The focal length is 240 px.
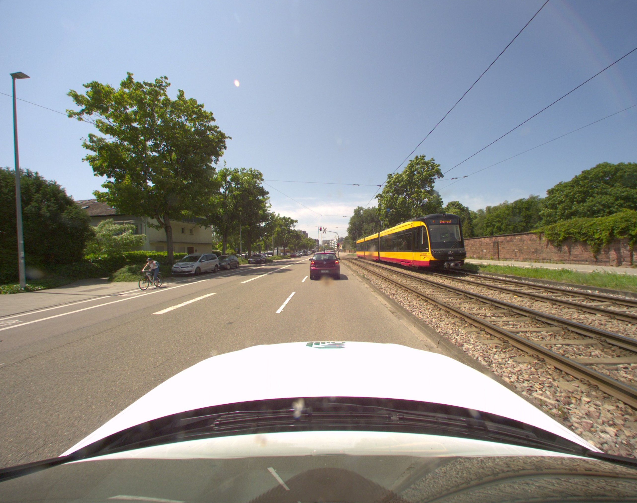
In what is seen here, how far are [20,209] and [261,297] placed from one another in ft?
51.8

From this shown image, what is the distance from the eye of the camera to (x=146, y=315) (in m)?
5.94

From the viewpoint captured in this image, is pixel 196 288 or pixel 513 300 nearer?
pixel 513 300

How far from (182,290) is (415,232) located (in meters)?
13.1

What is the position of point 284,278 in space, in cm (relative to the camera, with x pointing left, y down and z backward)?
(186, 149, -1338)

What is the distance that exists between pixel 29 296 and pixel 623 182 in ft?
264

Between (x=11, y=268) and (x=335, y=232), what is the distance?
42.1 meters

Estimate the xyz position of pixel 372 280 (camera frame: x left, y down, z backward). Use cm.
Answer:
(-259, 141, -1165)

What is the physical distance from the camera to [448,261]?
1449 cm

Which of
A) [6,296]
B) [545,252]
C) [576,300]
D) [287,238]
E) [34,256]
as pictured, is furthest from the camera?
[287,238]

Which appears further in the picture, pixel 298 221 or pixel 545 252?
pixel 298 221

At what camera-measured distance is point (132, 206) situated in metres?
17.6

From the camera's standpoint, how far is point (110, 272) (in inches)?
727

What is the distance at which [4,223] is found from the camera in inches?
514

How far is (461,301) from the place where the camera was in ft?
23.0

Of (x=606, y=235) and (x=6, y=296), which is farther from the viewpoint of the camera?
(x=606, y=235)

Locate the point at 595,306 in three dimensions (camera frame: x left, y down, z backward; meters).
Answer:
(-6.95, 1.36, -5.95)

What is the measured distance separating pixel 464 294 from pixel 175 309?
8.57 meters

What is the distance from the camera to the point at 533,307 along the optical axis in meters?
5.92

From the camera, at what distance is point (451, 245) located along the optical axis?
1300 cm

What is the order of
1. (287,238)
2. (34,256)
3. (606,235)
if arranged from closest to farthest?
(606,235) < (34,256) < (287,238)

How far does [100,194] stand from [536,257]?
29923 mm

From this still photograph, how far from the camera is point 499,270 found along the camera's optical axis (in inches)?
474
